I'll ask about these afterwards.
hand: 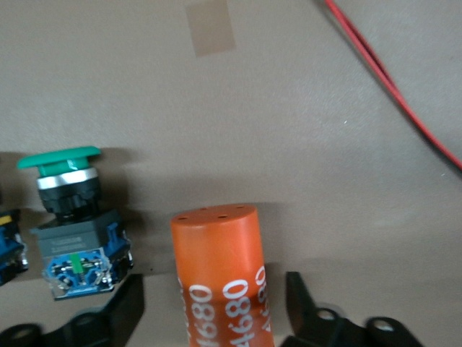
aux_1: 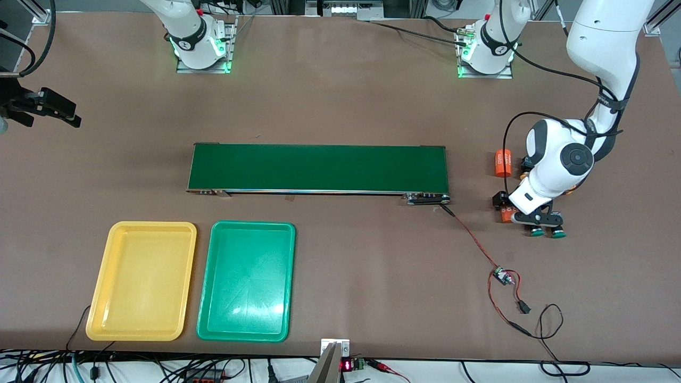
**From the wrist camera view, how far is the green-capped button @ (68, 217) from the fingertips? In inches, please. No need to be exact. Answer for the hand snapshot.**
3 inches.

